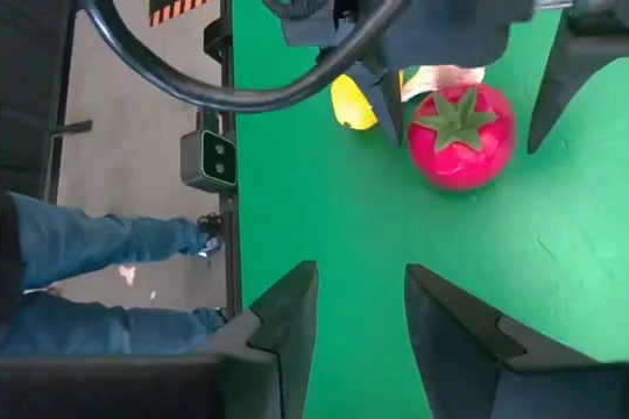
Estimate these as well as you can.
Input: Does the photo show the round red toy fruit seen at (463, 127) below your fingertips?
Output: no
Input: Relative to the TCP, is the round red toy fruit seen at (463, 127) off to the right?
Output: yes
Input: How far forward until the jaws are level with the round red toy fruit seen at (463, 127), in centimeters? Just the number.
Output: 12.9
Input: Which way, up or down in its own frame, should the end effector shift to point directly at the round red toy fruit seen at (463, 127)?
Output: up
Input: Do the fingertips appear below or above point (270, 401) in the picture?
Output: above
